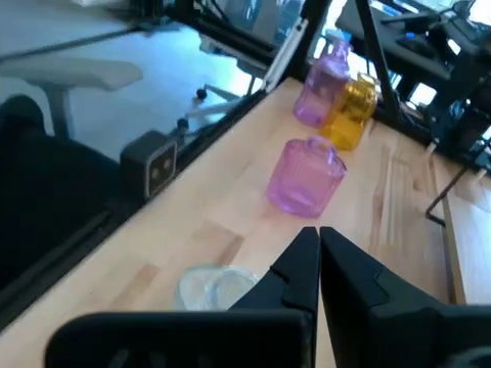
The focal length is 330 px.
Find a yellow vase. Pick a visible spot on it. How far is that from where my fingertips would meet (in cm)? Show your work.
Where the fingertips would meet: pixel (320, 241), depth ≈ 10.9 cm
Yellow vase: pixel (356, 101), depth ≈ 48.1 cm
Forward = object depth − fingertip depth = 48.1 − 10.9 = 37.2 cm
Right of the fingertips ≈ 8.8 cm
Down from the fingertips ≈ -13.8 cm
Distance = √(forward² + right² + down²) = √(37.2² + 8.8² + (-13.8)²) = 40.6 cm
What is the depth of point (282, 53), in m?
0.59
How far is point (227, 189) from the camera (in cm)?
36.2
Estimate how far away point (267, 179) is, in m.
0.40
